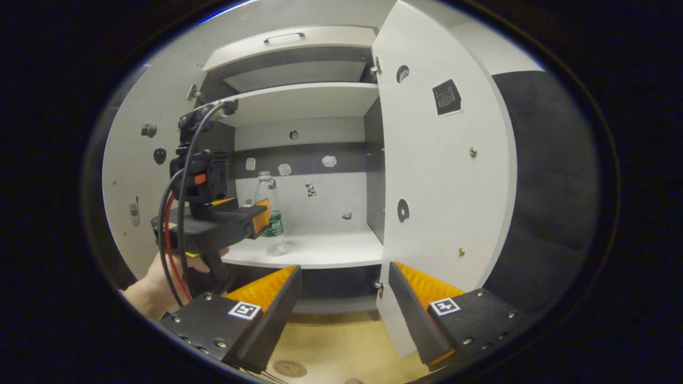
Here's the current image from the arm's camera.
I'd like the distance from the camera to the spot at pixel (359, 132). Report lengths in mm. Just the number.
575
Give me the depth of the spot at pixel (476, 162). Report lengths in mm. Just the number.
102
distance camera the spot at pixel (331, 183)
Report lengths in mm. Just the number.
591
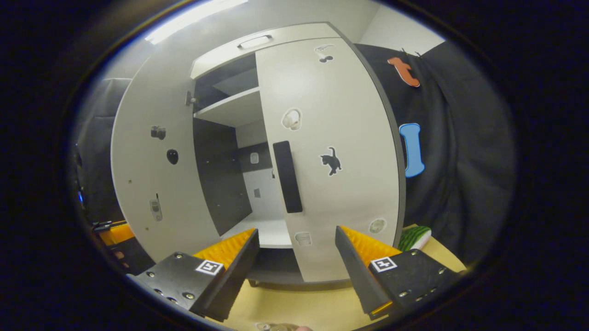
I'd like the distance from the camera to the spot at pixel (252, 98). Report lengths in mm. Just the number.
360
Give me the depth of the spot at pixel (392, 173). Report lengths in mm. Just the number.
249
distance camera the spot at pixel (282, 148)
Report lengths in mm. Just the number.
253
